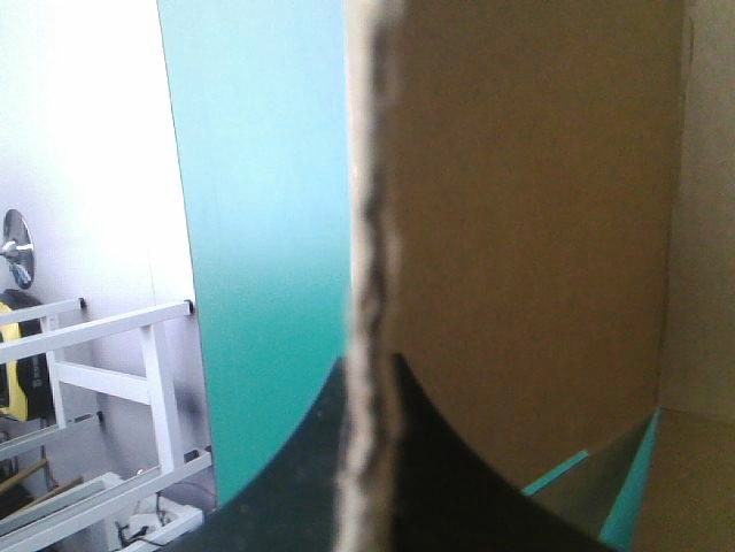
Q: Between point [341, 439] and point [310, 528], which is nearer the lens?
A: Point [310, 528]
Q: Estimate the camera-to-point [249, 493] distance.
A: 7.1 centimetres
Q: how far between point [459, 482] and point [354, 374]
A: 3.6 centimetres
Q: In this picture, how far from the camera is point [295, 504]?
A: 6.7 centimetres
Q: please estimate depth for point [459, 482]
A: 7.2 centimetres
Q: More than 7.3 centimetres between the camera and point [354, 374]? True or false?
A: True
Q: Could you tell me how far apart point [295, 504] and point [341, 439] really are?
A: 1.8 centimetres
